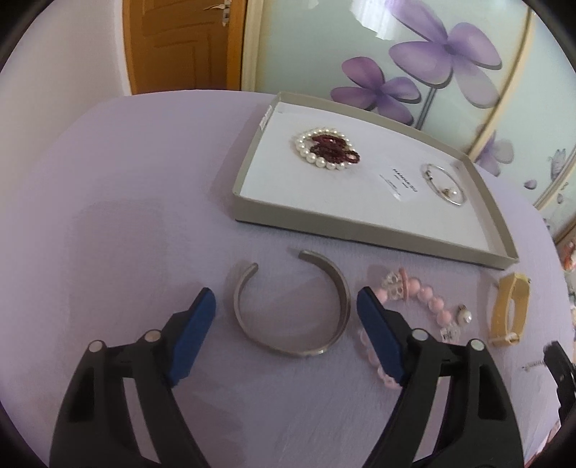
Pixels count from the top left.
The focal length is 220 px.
(1) The point at (237, 390) and the point at (405, 78): which of them is farther from the lens?
Solution: point at (405, 78)
(2) The point at (265, 379) and the point at (284, 148): which of them is farther from the lens?
Solution: point at (284, 148)
(3) The point at (125, 218) and the point at (259, 139): which of them is farther from the lens?
Solution: point at (259, 139)
(4) I'd like the distance from the camera to the point at (176, 210). Use m.
Solution: 0.152
(5) Checking: how far is the point at (237, 390) from the point at (125, 218)? Use m.
Solution: 0.148
